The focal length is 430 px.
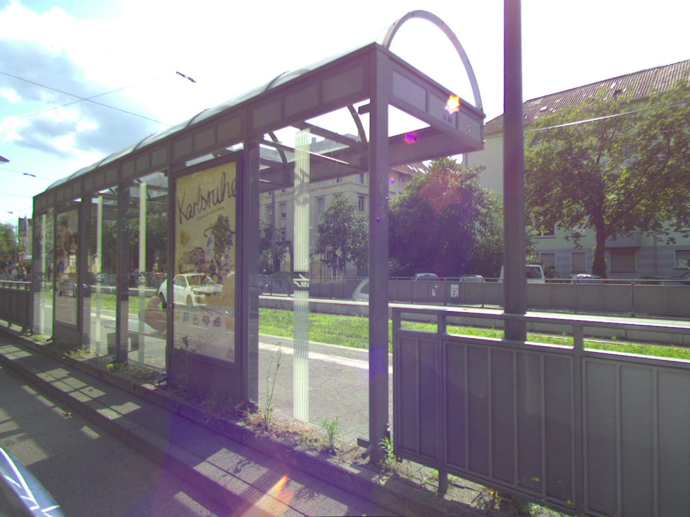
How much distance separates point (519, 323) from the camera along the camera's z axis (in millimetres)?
10889

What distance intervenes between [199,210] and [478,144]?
2.65 metres

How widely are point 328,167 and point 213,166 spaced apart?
5.26 ft

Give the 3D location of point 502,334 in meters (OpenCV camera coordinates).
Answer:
(3.54, 1.65, 9.56)

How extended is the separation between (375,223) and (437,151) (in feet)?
5.92

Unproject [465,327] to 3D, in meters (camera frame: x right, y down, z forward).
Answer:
(3.08, 1.71, 10.89)

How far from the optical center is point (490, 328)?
437 inches

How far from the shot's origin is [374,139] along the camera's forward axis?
2645 millimetres

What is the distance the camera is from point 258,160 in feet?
12.0

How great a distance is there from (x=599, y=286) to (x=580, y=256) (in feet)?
87.2

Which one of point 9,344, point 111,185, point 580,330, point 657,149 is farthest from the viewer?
point 657,149

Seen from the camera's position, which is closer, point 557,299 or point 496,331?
point 496,331

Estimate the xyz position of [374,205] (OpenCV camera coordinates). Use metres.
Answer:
(0.18, -0.32, 2.64)

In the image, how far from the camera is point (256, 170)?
3.66 meters

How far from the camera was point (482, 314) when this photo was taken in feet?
37.9

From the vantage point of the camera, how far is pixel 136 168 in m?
4.96

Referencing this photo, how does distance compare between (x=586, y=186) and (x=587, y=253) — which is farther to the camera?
(x=587, y=253)

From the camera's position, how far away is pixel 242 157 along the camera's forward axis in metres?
3.61

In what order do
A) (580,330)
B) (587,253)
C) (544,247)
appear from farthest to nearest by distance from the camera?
(544,247)
(587,253)
(580,330)

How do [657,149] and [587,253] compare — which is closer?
[657,149]

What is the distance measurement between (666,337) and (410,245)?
78.5 ft

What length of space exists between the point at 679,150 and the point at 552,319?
51.5 ft

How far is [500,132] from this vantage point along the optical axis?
223 centimetres
